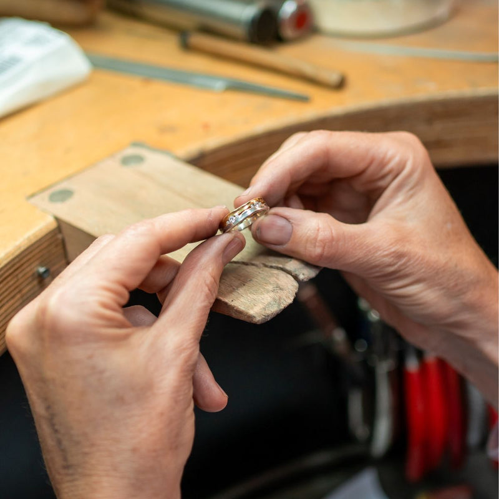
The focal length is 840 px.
Question: i need the depth for the red handled tool at (415, 416)
Answer: 608 mm.

Question: Say whether the wooden block with dowel hole is located less than 920 mm from the camera that shot this.
Answer: Yes.

Question: What is the depth value of the blurred tool on bench at (191, 77)?
Answer: 491 mm.

Question: Distance from the wooden block with dowel hole at (155, 197) to the red handled tool at (415, 416)?
Answer: 316 mm.

